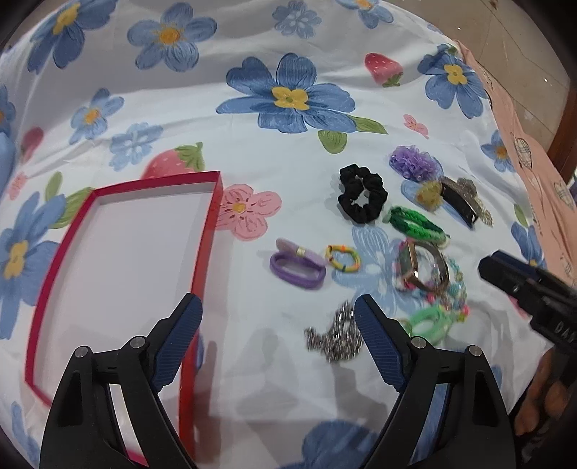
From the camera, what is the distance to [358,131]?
359mm

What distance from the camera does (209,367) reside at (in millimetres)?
142

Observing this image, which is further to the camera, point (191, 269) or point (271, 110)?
point (271, 110)

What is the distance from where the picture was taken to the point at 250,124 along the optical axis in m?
0.331

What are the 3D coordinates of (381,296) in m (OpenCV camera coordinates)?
(0.096, 0.055, 0.187)

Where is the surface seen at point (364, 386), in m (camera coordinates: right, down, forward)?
(0.066, 0.114, 0.133)

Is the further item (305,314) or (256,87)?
(256,87)

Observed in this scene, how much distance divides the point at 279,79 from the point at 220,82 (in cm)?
12.7

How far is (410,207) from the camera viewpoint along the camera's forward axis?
0.252 m

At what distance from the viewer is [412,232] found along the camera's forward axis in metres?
0.225

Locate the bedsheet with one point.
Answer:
[252,144]

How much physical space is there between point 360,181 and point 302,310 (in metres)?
0.161

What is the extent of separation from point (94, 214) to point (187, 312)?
0.907 feet

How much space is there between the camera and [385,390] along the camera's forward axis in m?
0.128

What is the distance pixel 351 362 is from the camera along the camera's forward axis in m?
0.149

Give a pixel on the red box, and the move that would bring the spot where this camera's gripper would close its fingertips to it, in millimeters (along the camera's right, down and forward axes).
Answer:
(202, 252), offset (-64, -22, 51)

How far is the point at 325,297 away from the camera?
18.4cm

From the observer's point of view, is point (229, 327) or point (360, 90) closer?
point (229, 327)

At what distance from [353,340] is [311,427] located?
0.079 m
